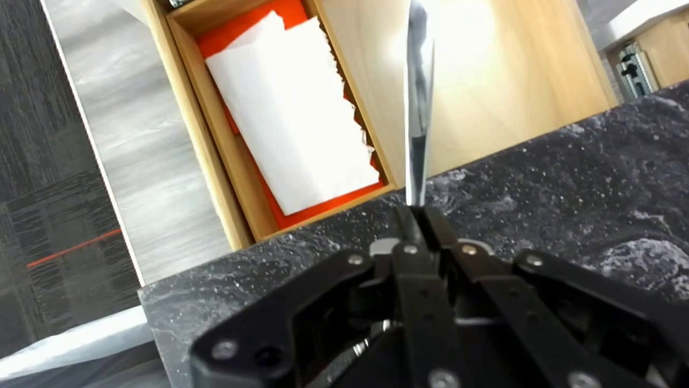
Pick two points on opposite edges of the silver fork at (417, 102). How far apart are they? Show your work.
Real size ≈ 1.1 cm
Edge pixels: (404, 102), (431, 103)
Size in pixels = √((431 - 404)² + (103 - 102)²) = 27 px
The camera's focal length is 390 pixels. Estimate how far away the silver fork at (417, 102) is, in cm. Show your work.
Depth = focal length · real size / size in pixels = 390 · 1.1 / 27 = 15.9 cm
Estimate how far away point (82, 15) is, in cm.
125.6
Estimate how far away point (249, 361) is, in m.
0.083
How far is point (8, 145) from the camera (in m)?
1.282
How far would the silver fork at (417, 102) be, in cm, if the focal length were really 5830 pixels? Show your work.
Depth = focal length · real size / size in pixels = 5830 · 1.1 / 27 = 237.5 cm
